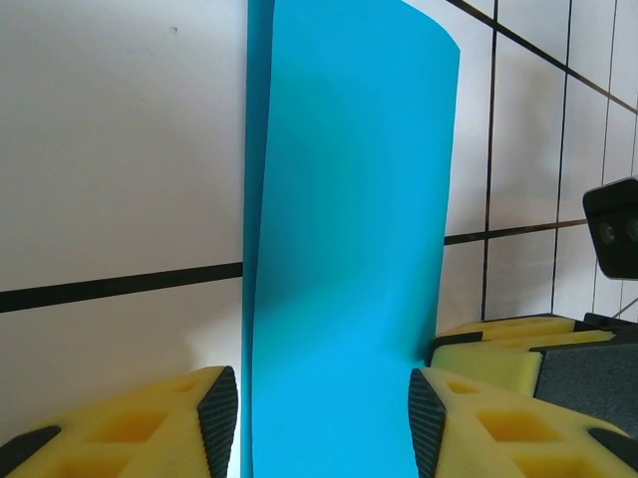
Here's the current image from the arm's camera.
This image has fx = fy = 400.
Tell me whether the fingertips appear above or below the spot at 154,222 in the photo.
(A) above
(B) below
(B) below
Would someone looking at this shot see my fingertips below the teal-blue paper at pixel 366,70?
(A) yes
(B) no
(A) yes
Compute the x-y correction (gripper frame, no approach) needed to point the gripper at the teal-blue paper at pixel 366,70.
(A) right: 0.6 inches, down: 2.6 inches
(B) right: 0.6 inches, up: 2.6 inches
(B) right: 0.6 inches, up: 2.6 inches
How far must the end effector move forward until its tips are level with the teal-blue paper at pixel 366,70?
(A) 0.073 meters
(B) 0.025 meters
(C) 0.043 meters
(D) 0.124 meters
(A) 0.073 meters
